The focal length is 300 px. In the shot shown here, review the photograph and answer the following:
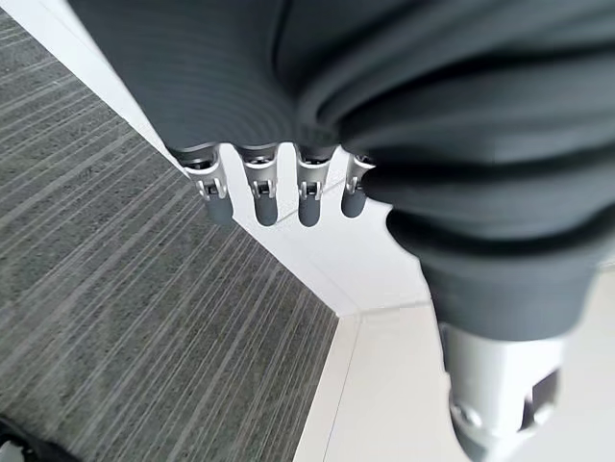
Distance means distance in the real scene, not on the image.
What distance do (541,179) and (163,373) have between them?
65.8 centimetres

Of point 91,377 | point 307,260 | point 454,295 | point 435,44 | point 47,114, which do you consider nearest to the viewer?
point 435,44

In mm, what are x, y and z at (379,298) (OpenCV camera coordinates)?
(191, 145, 872)

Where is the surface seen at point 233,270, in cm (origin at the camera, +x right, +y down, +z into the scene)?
(-19.0, 5.2, 71.4)

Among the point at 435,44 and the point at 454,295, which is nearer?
the point at 435,44

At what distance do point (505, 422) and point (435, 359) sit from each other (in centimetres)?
60.5

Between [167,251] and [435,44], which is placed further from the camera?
[167,251]

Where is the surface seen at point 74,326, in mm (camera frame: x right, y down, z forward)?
(-404, 131, 507)

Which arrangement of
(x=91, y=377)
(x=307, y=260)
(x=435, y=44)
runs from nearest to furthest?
1. (x=435, y=44)
2. (x=91, y=377)
3. (x=307, y=260)

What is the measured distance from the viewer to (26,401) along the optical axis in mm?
448

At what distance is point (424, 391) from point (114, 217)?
0.705 metres

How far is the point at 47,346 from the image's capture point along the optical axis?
47.9cm

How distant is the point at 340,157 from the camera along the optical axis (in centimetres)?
60.0

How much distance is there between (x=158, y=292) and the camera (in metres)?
0.600

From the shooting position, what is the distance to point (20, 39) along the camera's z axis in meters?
0.585

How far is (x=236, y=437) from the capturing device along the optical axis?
24.31 inches

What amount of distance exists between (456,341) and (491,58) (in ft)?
0.217

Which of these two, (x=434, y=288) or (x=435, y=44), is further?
(x=434, y=288)

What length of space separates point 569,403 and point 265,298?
1.941 ft

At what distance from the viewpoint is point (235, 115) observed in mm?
77

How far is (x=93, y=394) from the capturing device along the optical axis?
0.499 metres

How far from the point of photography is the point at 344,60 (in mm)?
54
